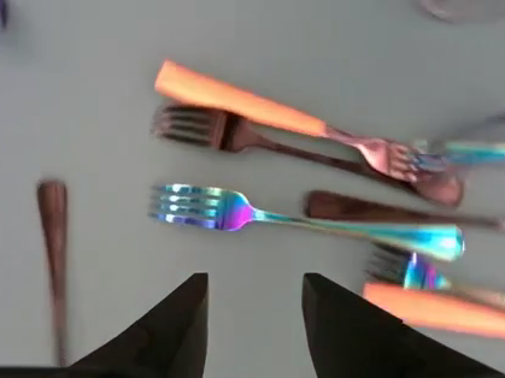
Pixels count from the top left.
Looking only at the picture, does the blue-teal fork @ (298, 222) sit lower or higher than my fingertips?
Higher

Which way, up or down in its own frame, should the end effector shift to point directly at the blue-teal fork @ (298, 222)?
Down

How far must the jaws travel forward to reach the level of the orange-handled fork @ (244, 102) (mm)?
~156mm

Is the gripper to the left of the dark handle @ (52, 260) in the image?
No

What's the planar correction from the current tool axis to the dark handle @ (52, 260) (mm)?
117mm to the left / 55mm down

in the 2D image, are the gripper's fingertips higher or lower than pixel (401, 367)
Higher

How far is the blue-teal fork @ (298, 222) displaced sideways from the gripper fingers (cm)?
4.0cm to the right

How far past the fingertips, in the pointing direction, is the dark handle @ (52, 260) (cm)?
~13.0cm

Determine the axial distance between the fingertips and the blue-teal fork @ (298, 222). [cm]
~13.7cm

